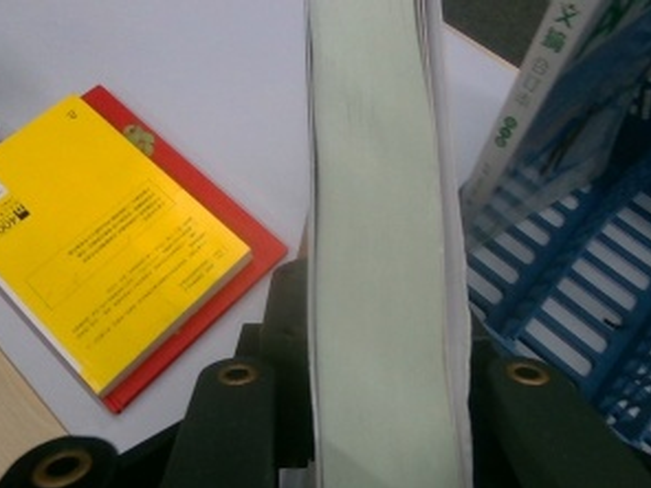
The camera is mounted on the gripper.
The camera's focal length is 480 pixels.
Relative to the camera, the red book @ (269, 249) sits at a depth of 14.9 inches.
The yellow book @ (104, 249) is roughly 5.7 inches across.
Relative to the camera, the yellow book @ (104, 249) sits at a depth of 14.0 inches.
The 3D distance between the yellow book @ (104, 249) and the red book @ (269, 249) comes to 4.9 inches.
